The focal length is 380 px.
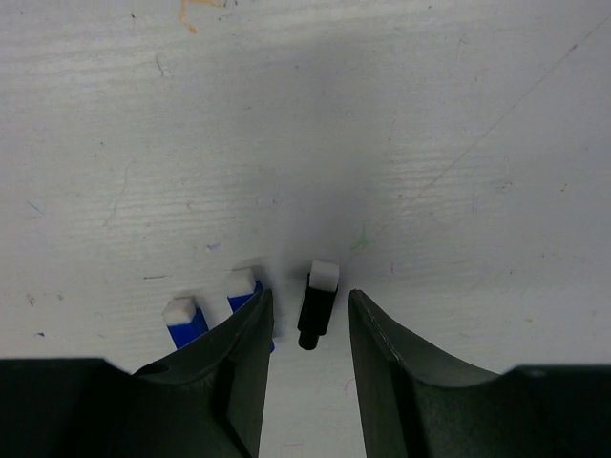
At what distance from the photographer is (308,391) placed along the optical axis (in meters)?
0.191

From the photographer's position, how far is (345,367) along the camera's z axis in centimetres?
18.3

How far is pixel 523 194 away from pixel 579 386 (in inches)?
5.08

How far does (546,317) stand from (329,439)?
5.04 inches

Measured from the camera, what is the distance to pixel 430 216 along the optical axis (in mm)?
149

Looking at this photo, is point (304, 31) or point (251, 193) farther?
point (251, 193)

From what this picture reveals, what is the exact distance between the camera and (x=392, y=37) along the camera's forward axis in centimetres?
12.4

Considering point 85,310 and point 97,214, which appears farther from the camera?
point 85,310

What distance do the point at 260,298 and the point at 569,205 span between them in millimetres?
124

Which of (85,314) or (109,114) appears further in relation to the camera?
(85,314)

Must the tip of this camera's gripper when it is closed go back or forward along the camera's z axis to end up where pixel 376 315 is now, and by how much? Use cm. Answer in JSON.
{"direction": "back", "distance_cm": 4.0}

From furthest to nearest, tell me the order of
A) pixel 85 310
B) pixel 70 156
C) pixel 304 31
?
pixel 85 310 > pixel 70 156 > pixel 304 31

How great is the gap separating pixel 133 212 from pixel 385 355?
0.120m

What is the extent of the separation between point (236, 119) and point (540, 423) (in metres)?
0.129

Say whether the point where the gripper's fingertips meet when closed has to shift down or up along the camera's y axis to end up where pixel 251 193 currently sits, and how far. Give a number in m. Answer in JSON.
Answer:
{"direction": "up", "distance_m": 0.034}

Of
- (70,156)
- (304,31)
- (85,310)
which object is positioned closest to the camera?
(304,31)

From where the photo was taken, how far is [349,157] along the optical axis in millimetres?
141

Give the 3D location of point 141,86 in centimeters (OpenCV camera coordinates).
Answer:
(-6.1, -5.3, 13.3)

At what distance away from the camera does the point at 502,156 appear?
13.8cm

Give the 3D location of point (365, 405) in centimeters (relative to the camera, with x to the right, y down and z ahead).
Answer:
(1.5, 4.8, 10.5)

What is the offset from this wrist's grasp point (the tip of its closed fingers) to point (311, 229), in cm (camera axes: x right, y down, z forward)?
(0.1, -2.0, 0.4)

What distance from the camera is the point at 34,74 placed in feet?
0.436

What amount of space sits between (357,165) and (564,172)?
7.8cm

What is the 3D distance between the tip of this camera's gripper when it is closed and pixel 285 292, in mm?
21

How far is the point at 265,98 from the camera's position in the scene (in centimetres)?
13.4

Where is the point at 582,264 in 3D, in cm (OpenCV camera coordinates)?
(11.3, 1.3, 15.6)

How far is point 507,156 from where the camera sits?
0.138m
